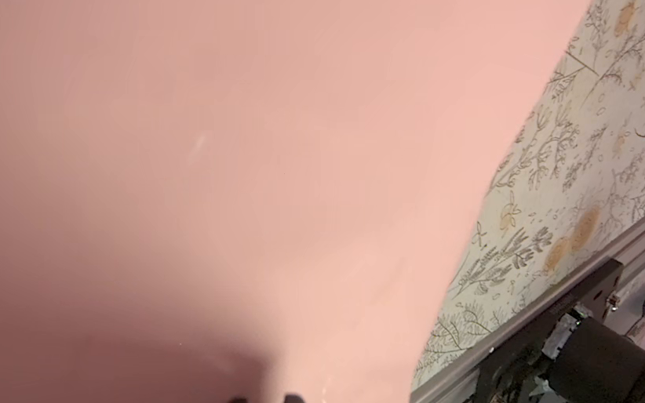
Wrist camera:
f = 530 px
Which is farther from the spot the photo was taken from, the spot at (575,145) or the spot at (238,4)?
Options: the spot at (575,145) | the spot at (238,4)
the spot at (575,145)
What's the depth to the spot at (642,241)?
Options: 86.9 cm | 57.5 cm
57.5 cm
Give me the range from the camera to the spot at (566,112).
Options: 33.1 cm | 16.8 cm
33.1 cm
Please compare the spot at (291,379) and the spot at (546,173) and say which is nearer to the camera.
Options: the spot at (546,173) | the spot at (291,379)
the spot at (291,379)
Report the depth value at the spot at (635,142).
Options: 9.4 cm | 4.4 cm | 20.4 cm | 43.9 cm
43.9 cm
